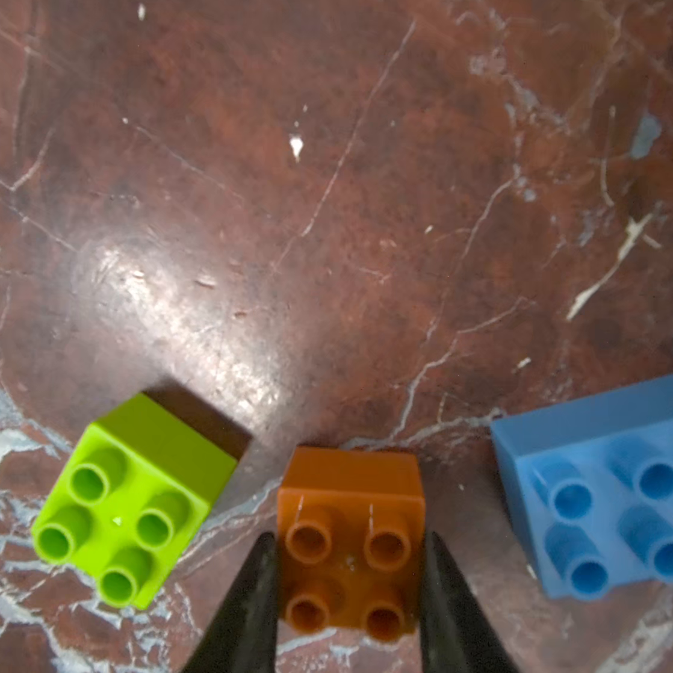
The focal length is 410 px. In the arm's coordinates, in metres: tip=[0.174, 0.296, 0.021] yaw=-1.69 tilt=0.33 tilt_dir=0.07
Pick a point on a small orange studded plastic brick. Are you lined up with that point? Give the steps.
Small orange studded plastic brick: at (350, 497)
Spot straight below the gripper: (348, 549)
Gap right in the picture ≈ 0.000 m
Gap up in the picture ≈ 0.016 m
Picture right, in the arm's axes = (cos(yaw), sin(yaw)) = (cos(-1.69), sin(-1.69)) = (-0.119, -0.993)
Picture up, in the arm's axes = (-sin(yaw), cos(yaw)) = (0.993, -0.119)
Move = gap right · picture right + gap up · picture up = 0.000 · (-0.119, -0.993) + 0.016 · (0.993, -0.119) = (0.016, -0.002) m
Target = tip + move = (0.174, 0.296) + (0.016, -0.002) = (0.190, 0.294) m
Distance to move = √(0.016² + (-0.002)²) = 0.016 m
Lined up (within 0.02 m)? 0.016 < 0.02, so yes
